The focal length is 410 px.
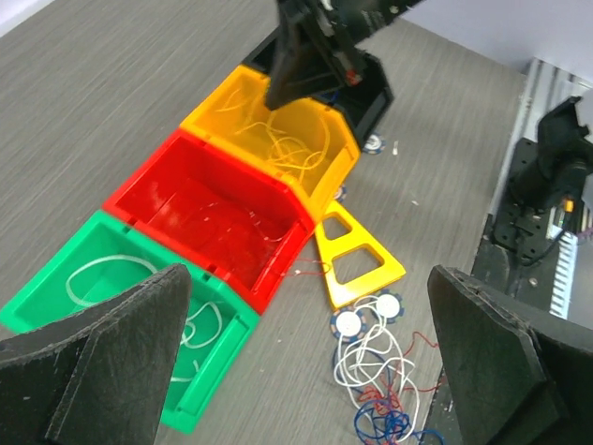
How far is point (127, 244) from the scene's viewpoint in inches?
15.40

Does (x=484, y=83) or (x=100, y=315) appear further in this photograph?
(x=484, y=83)

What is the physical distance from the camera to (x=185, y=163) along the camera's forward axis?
1.566 ft

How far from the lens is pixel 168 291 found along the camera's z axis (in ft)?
0.415

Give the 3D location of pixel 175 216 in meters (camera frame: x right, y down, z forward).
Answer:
(-0.139, -0.007, 0.478)

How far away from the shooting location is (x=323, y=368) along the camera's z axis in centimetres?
42.3

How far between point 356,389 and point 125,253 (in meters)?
0.273

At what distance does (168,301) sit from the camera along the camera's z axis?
12.6 centimetres

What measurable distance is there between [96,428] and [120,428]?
0.012 meters

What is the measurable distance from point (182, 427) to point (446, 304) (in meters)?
0.305

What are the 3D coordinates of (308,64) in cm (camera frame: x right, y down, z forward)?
(1.1, -14.1, 36.0)

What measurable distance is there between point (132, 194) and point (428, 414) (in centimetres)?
37.7

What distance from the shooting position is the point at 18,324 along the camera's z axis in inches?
13.29

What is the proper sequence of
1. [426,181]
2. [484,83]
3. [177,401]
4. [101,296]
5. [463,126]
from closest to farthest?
[177,401]
[101,296]
[426,181]
[463,126]
[484,83]

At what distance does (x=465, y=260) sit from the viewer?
1.636 ft

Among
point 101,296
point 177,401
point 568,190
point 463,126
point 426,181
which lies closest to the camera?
point 177,401

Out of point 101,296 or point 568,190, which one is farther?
point 568,190

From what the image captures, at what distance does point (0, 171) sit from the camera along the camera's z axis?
48.8cm

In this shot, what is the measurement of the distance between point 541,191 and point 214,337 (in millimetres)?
436

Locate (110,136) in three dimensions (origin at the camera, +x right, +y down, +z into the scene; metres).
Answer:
(-0.234, -0.109, 0.525)

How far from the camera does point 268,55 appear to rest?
0.530m

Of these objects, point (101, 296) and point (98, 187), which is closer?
point (101, 296)

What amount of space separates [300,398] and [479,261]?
0.910 feet
